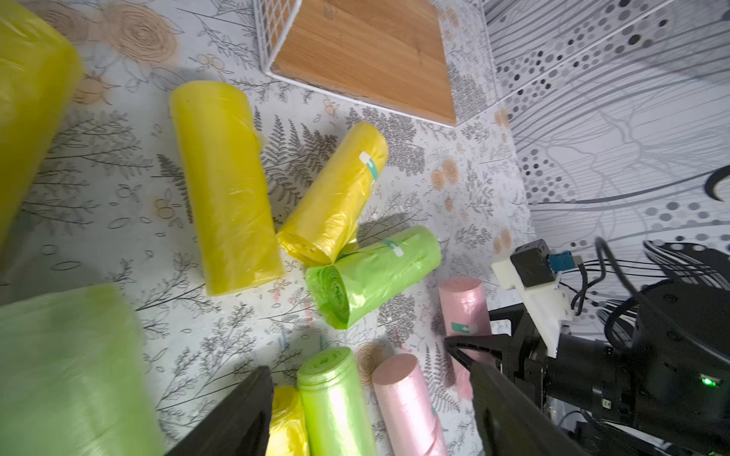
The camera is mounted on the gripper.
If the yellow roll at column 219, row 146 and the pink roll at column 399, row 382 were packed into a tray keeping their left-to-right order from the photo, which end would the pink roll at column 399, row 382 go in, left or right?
Right
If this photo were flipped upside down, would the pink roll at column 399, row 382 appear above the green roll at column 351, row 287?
Yes
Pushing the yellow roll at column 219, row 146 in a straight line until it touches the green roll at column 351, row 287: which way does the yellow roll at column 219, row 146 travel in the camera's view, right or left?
Right
